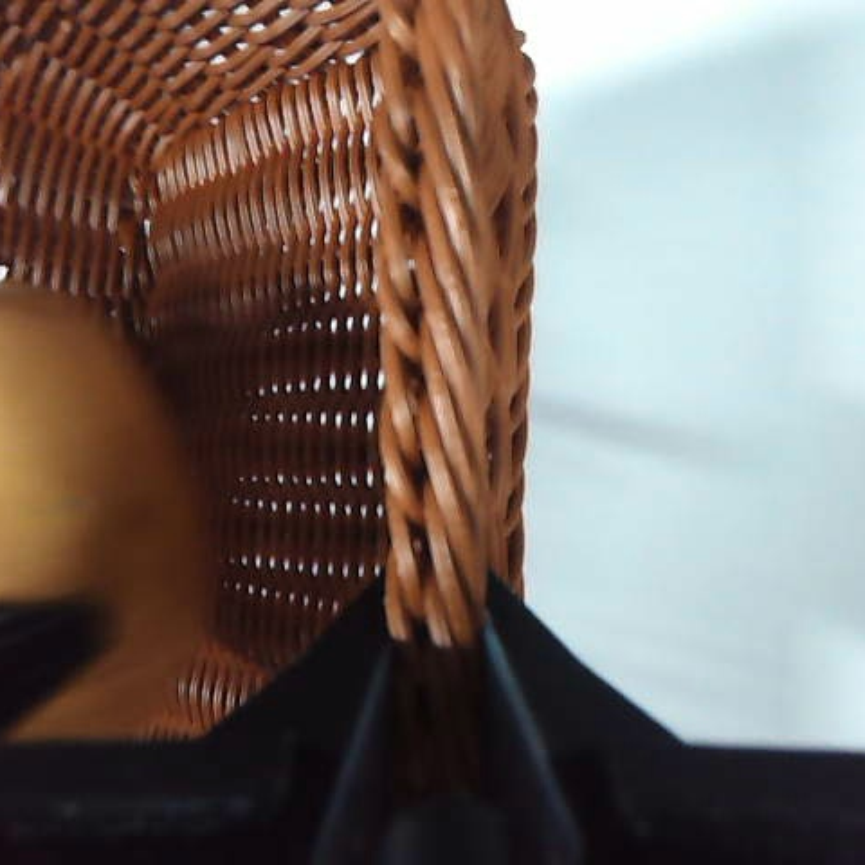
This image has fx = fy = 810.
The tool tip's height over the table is 0.169 metres.
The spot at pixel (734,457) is 0.000 metres above the table.
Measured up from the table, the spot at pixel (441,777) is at 0.178 metres.
